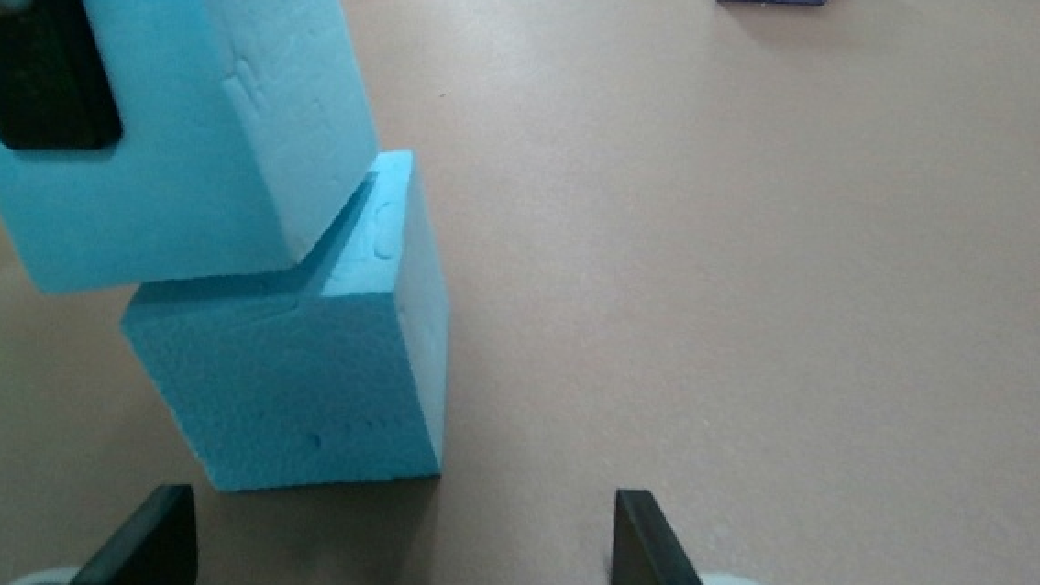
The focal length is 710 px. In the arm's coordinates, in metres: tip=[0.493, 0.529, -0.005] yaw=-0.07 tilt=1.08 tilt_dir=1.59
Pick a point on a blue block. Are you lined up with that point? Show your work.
Blue block: at (243, 153)
Spot straight below the gripper: (417, 523)
Offset right in the image ≈ -0.012 m
Offset up in the image ≈ 0.013 m
Image right, in the arm's axes = (cos(yaw), sin(yaw)) = (cos(-0.07), sin(-0.07)) = (0.998, -0.070)
Image up, in the arm's axes = (-sin(yaw), cos(yaw)) = (0.070, 0.998)
Move = offset right · image right + offset up · image up = -0.012 · (0.998, -0.070) + 0.013 · (0.070, 0.998) = (-0.011, 0.014) m
Target = tip + move = (0.493, 0.529) + (-0.011, 0.014) = (0.482, 0.543) m
Distance to move = √((-0.011)² + 0.014²) = 0.018 m
Lined up (within 0.02 m)? 0.018 < 0.02, so yes
